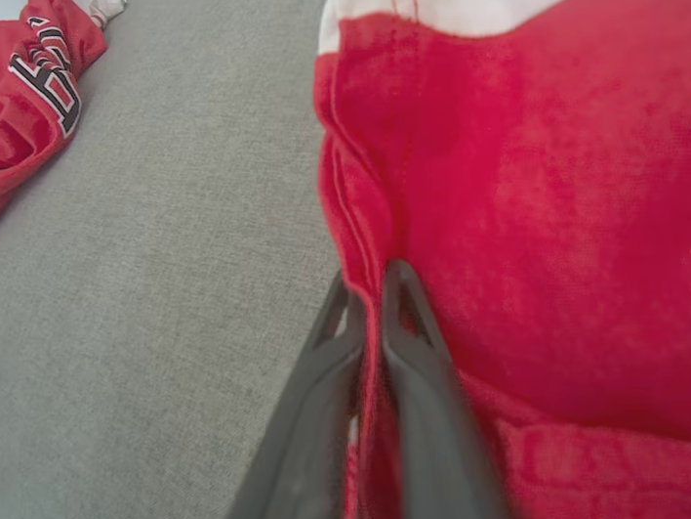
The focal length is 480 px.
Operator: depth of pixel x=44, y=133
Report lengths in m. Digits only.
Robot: 0.309
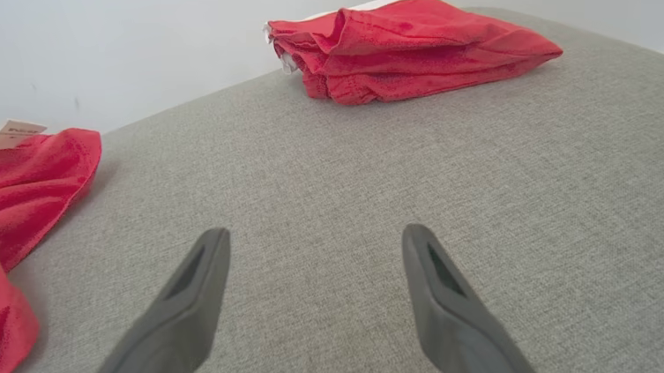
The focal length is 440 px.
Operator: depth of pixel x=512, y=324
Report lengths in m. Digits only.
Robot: 0.151
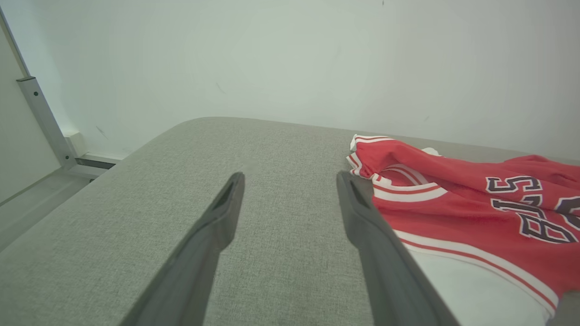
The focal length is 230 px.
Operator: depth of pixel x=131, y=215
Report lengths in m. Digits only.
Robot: 0.245
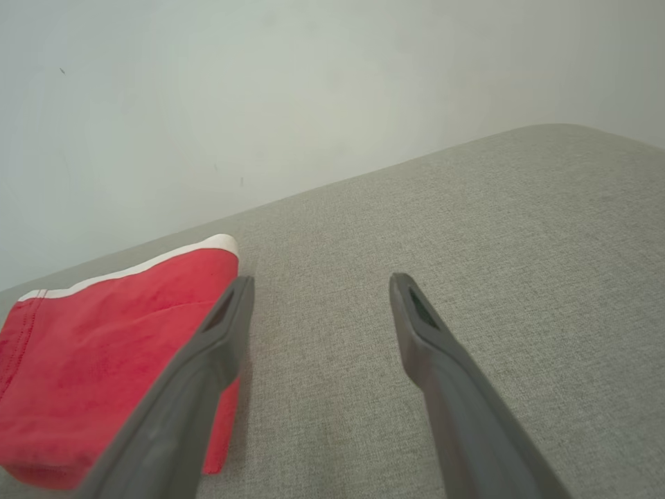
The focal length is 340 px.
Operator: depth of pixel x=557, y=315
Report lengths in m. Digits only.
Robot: 0.181
